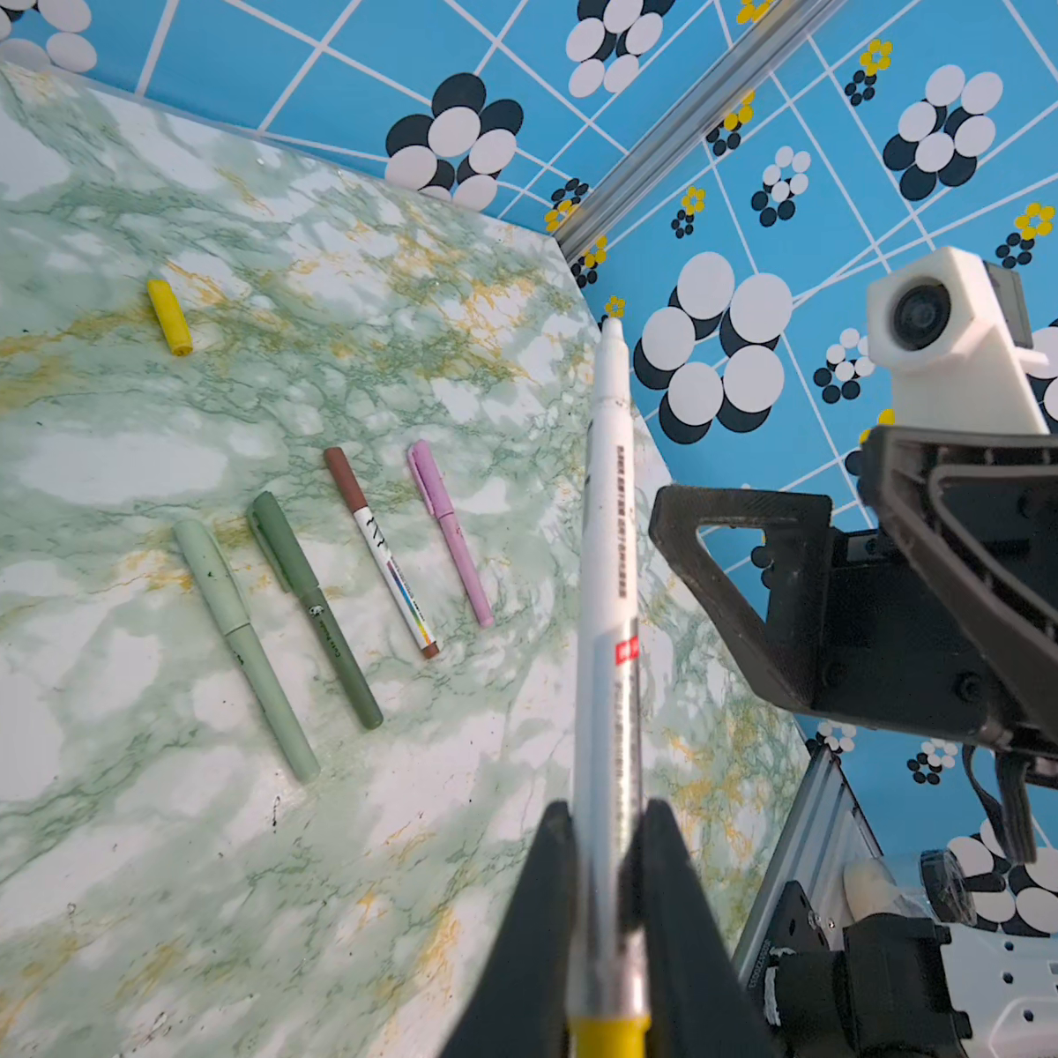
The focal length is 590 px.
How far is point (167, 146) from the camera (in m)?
0.393
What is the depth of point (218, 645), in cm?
29.4
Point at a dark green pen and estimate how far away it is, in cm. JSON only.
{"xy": [316, 610], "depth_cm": 32.7}
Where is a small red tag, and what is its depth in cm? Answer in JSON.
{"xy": [626, 653], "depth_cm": 9.7}
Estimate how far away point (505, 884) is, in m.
0.354
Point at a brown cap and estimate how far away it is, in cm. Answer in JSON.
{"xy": [346, 479], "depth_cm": 37.9}
